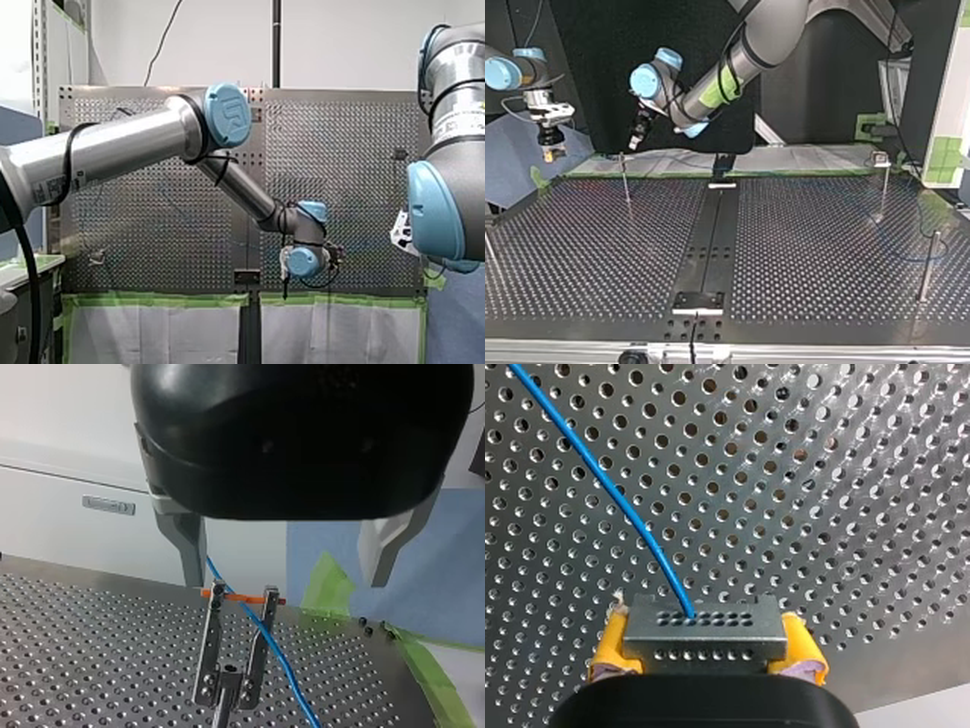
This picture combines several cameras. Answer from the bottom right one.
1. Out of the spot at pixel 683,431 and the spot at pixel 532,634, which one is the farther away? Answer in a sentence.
As for the spot at pixel 683,431 and the spot at pixel 532,634, the farther away is the spot at pixel 532,634.
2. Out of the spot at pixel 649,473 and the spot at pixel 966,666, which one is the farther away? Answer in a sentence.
As for the spot at pixel 649,473 and the spot at pixel 966,666, the farther away is the spot at pixel 966,666.
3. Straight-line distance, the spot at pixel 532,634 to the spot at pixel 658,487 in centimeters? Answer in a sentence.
The vector from the spot at pixel 532,634 to the spot at pixel 658,487 has a length of 15.6 cm.
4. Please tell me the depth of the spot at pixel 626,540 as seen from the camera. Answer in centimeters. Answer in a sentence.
Along the camera's viewing axis, the spot at pixel 626,540 is 31.8 cm out.
